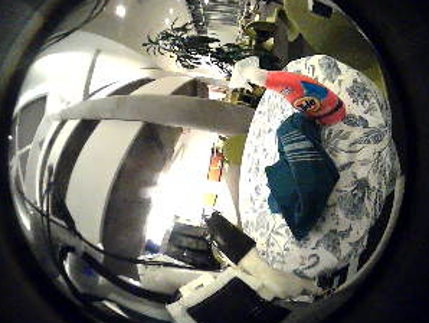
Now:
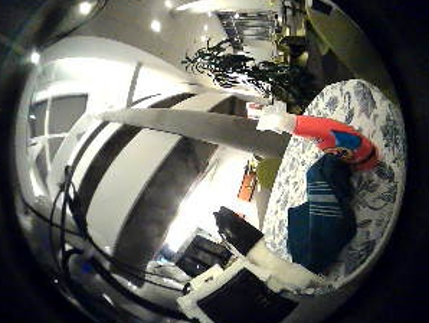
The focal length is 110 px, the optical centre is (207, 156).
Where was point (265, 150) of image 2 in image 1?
[230, 128]
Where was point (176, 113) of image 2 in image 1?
[137, 98]
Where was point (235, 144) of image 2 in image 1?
[200, 125]
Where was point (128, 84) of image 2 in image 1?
[85, 75]
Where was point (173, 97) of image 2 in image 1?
[132, 83]
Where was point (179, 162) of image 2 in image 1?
[144, 150]
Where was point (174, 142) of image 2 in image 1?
[137, 130]
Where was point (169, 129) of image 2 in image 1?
[130, 116]
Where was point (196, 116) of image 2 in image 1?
[158, 99]
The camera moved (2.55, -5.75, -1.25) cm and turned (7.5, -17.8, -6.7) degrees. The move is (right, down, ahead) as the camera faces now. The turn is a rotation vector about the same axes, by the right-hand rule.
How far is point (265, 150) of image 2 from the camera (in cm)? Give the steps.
Same point in image 1: (230, 128)
Lens distortion: too large to triangulate
Estimated depth ~ 159.5 cm
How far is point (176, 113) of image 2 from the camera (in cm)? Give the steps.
Same point in image 1: (137, 98)
Lens distortion: too large to triangulate
Estimated depth ~ 216.8 cm
